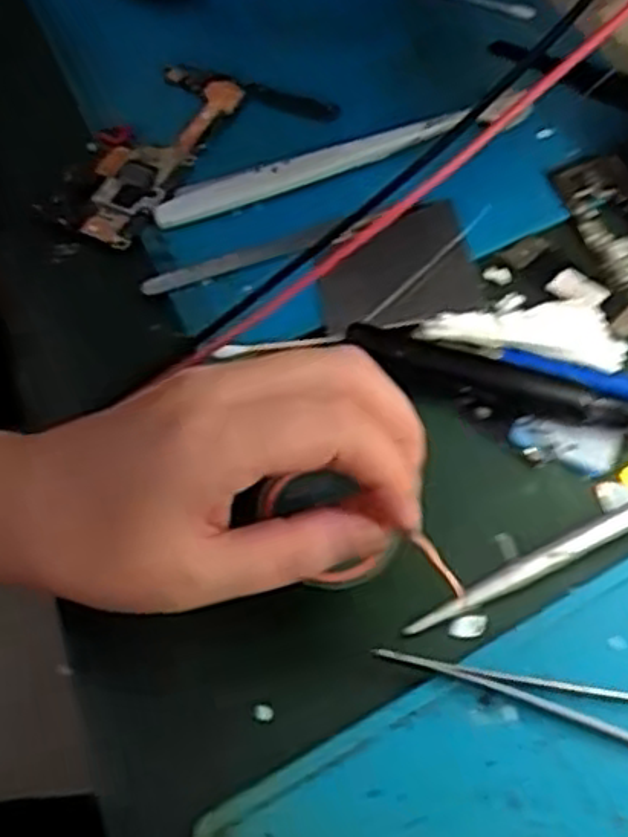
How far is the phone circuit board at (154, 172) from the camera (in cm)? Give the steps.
Opposite edges: (212, 74), (81, 237)
Physical size ~ 10.3 cm
Size in pixels = sqrt((212 - 81)**2 + (237 - 74)**2) = 209 px
Focal length ~ 940 px
Distance from the camera = focal length * physical size / size in pixels = 940 * 10.3 / 209 = 46.3 cm
